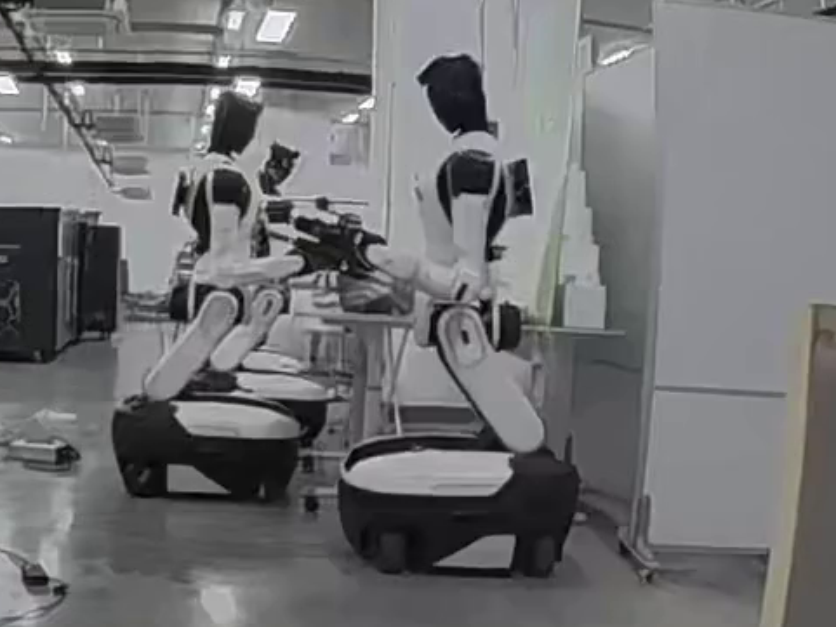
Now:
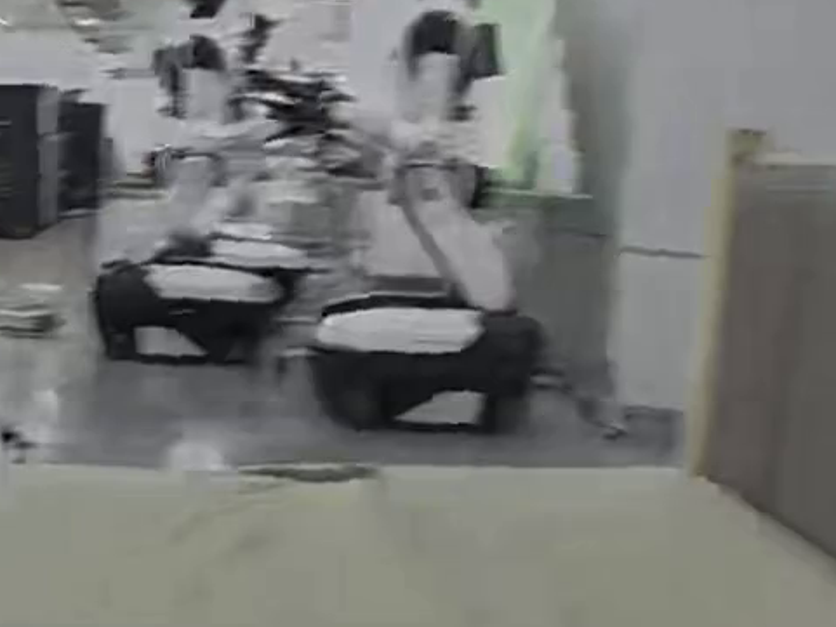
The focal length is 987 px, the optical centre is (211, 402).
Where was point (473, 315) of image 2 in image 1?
[506, 456]
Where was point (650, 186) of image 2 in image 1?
[677, 319]
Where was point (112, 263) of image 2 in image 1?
[133, 397]
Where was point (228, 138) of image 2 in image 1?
[252, 273]
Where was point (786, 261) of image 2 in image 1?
out of view
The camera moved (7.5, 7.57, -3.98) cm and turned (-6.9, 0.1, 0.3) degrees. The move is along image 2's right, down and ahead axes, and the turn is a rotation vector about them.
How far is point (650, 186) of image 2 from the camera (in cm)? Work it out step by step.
Match in image 1: (677, 319)
Lens distortion: too large to triangulate
Depth by eye ≈ 275.5 cm
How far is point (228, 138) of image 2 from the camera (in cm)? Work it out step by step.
Match in image 1: (252, 273)
Lens distortion: small
With the camera's turn undone = (252, 273) rotated by (6.9, -0.1, -0.3) degrees = (250, 149)
Disparity in x = 250 - 228 = 22 px
Pixels from centre = 250 - 211 = 39 px
Depth = (focal length · move right - pixels from centre · move ahead) / disparity = (987 · 7.5 - 39 · (-3.98)) / 22 = (7402.5 - (-155.22)) / 22 = 7557.72 / 22 = 343.5 cm
